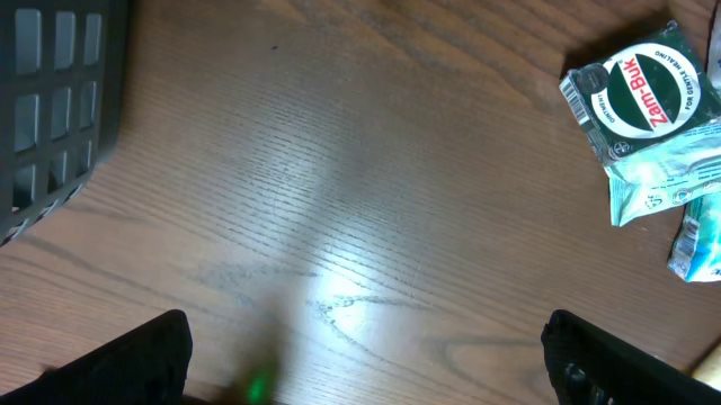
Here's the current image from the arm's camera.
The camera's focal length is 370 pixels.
Query: Does the end effector have to travel left to line up with the teal packet at (x=694, y=262)?
Result: no
Query: Determine the axial distance between the fingertips and the teal packet at (x=694, y=262).
Result: 5.8 inches
